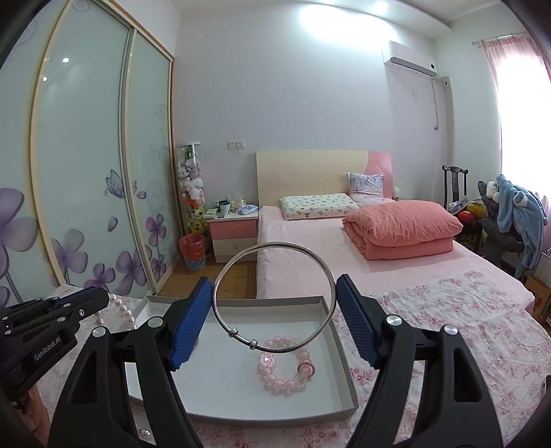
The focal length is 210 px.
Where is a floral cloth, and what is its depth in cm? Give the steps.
Location: (318, 206)
Endpoints: (282, 208), (356, 204)
Size in pixels = sqrt((356 - 282)^2 + (208 - 204)^2) = 74 px
True size ≈ 65.7 cm
Depth = focal length * true size / size in pixels = 210 * 65.7 / 74 = 186.4 cm
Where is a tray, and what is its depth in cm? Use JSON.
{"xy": [219, 385], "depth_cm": 20.6}
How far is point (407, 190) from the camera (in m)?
2.27
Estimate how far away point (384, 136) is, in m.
2.06
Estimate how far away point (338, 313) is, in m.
0.33
